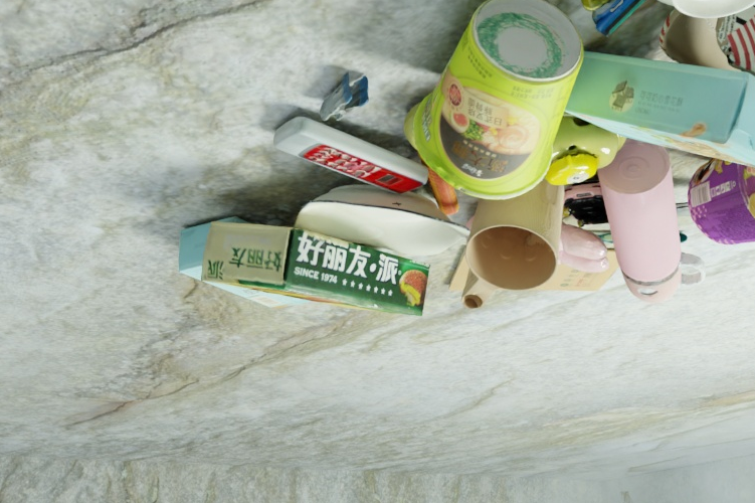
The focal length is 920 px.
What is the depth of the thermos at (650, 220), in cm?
88.8
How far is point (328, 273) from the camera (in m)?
0.947
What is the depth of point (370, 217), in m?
0.908
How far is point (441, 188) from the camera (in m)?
0.877
